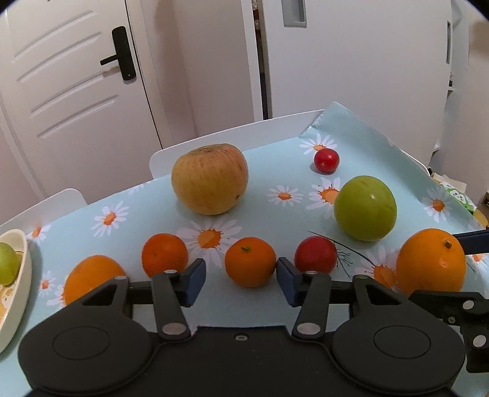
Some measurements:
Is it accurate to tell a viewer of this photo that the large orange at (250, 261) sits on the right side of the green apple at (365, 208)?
No.
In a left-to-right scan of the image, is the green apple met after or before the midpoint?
After.
